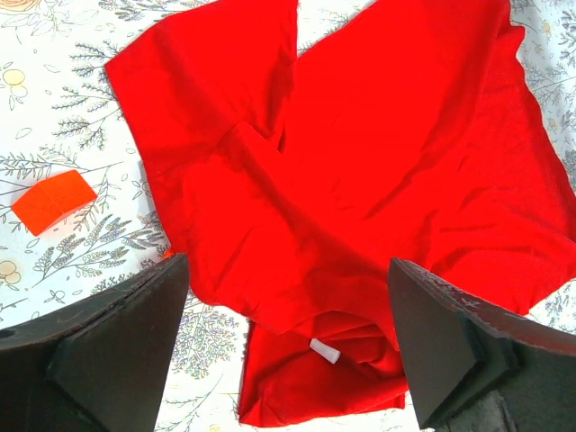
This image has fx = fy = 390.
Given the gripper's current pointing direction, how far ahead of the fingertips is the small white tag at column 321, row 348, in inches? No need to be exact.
around 2 in
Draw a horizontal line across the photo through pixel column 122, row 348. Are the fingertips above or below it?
above
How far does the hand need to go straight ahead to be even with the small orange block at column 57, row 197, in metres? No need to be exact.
around 0.09 m
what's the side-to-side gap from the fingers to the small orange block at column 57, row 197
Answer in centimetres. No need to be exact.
left: 15 cm
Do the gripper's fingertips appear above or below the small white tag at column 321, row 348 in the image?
above
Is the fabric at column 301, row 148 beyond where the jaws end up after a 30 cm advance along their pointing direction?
no
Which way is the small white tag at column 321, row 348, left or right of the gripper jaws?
right
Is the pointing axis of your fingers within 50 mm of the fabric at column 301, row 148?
no
